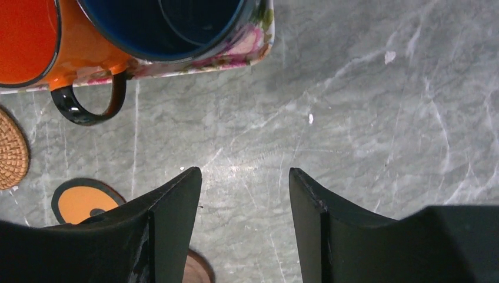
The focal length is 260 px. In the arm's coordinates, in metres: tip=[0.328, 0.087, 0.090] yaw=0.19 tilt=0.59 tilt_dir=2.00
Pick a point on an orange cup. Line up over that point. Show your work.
Orange cup: at (63, 36)
Spot straight below the gripper: (262, 134)
Offset right in the image ≈ -0.090 m
Offset up in the image ≈ 0.075 m
Image right, in the arm's axes = (cos(yaw), sin(yaw)) = (cos(0.19), sin(0.19)) = (0.982, 0.189)
Image up, in the arm's axes = (-sin(yaw), cos(yaw)) = (-0.189, 0.982)
Move = offset right · image right + offset up · image up = -0.090 · (0.982, 0.189) + 0.075 · (-0.189, 0.982) = (-0.103, 0.057) m
New position = tip + move = (0.328, 0.087) + (-0.103, 0.057) = (0.225, 0.144) m
Length of the move = √((-0.103)² + 0.057²) = 0.118 m
Lined up before moving (within 0.02 m)? 0.118 ≥ 0.02, so no
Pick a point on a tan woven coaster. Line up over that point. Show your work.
Tan woven coaster: at (15, 157)
Spot straight below the gripper: (262, 134)
Offset right in the image ≈ -0.256 m
Offset up in the image ≈ -0.031 m
Image right, in the arm's axes = (cos(yaw), sin(yaw)) = (cos(0.19), sin(0.19)) = (0.982, 0.189)
Image up, in the arm's axes = (-sin(yaw), cos(yaw)) = (-0.189, 0.982)
Move = offset right · image right + offset up · image up = -0.256 · (0.982, 0.189) + (-0.031) · (-0.189, 0.982) = (-0.246, -0.079) m
New position = tip + move = (0.328, 0.087) + (-0.246, -0.079) = (0.082, 0.008) m
Length of the move = √((-0.246)² + (-0.079)²) = 0.258 m
Lined up before moving (within 0.02 m)? 0.258 ≥ 0.02, so no
